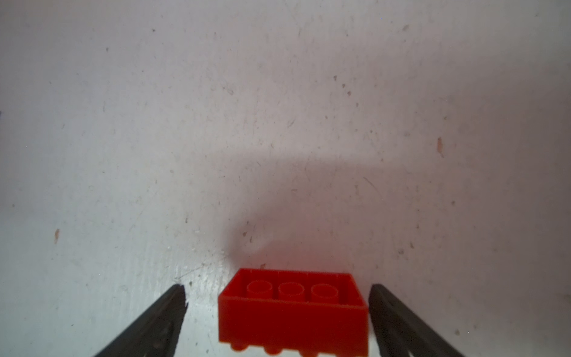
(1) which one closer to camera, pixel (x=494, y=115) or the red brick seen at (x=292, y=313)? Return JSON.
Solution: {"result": "red brick seen at (x=292, y=313)"}
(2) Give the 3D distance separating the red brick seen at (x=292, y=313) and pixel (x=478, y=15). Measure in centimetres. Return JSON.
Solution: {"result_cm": 16.3}
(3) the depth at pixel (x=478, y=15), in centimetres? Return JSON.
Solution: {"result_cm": 11.0}
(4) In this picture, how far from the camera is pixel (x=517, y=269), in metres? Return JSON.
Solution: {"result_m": 0.106}
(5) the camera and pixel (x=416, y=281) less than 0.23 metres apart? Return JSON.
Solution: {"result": true}
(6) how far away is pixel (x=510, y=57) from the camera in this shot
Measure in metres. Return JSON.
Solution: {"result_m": 0.108}
